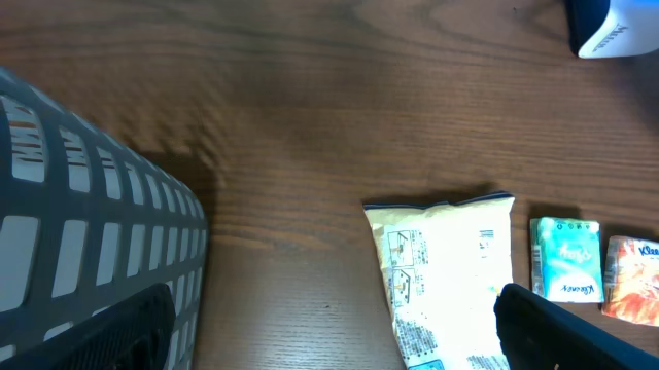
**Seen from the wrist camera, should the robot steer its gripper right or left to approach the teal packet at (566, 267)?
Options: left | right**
right

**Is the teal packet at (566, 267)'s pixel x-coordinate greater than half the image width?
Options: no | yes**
yes

